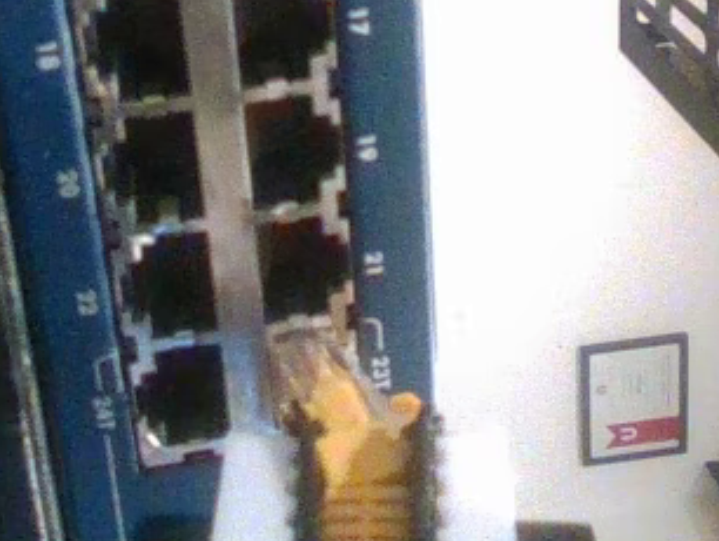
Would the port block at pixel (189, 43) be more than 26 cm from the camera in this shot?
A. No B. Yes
A. No
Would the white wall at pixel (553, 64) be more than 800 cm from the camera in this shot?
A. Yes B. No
B. No
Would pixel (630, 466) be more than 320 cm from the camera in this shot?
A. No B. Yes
B. Yes
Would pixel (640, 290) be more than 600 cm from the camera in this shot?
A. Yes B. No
B. No
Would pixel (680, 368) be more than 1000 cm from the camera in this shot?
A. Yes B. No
B. No
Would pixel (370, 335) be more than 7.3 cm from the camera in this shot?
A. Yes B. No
A. Yes
